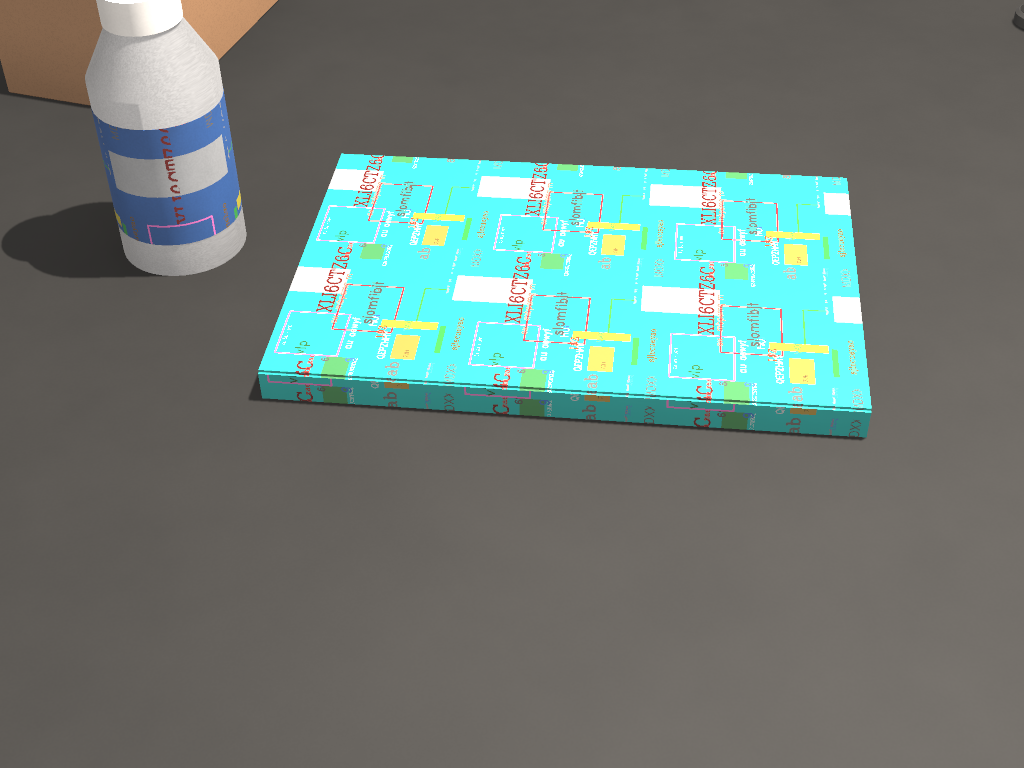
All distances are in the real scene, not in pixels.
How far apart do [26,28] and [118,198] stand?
6.05 inches

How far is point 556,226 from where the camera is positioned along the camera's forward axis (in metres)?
0.590

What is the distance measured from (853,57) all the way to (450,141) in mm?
209

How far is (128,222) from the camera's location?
1.900 ft

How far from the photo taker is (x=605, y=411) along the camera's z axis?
0.516m

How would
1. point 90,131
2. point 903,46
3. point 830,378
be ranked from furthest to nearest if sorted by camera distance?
point 903,46 > point 90,131 > point 830,378

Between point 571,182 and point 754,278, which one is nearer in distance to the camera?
point 754,278

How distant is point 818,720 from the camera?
0.420 meters

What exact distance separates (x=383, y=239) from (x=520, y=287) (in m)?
0.064

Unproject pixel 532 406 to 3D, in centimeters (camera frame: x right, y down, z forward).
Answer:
(0.7, 0.8, 51.9)

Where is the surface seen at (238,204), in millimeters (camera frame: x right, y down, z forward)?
(-111, -73, 594)

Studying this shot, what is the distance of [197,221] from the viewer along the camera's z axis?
1.890ft

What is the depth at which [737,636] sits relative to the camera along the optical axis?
0.444 m

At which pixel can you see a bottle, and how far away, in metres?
(164, 139), 0.549 metres

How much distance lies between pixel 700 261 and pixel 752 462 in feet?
0.333

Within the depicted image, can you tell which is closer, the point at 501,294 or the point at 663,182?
the point at 501,294

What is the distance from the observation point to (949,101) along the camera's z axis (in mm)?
685

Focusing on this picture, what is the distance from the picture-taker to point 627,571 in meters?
0.465
